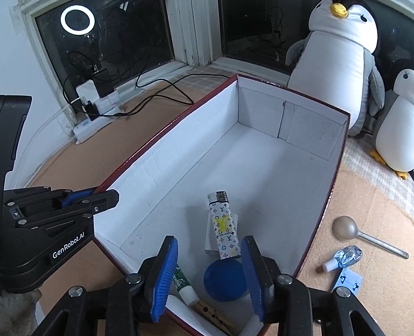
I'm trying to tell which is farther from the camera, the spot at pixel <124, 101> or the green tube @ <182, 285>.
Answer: the spot at pixel <124, 101>
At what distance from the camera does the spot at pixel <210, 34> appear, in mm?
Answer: approx. 526 millimetres
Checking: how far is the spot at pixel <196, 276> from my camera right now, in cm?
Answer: approx. 20.9 centimetres
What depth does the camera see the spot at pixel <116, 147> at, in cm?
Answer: approx. 37.7 centimetres
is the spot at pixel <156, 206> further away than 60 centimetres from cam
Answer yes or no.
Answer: no
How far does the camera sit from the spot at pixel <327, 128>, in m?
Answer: approx. 0.267 metres
